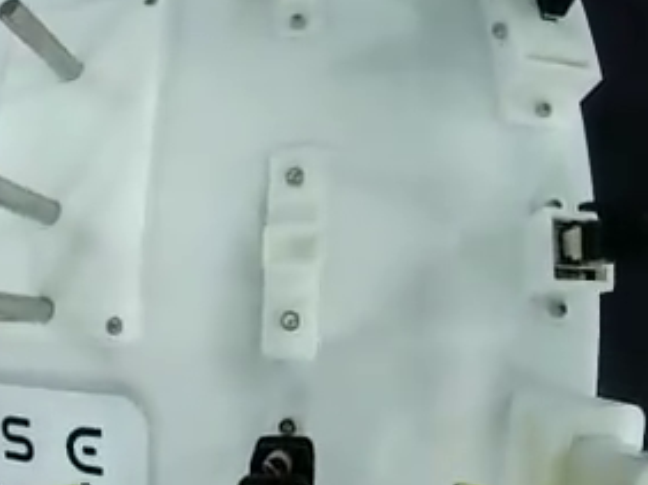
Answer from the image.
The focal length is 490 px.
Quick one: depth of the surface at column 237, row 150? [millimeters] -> Around 143 mm.
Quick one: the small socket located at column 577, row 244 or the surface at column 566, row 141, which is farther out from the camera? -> The surface at column 566, row 141.
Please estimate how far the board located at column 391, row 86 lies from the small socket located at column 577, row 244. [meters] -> Around 0.073 m.
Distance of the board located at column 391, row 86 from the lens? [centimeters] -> Around 14.6 cm.
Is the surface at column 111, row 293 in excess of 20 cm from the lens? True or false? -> False.
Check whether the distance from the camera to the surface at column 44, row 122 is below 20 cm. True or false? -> True.
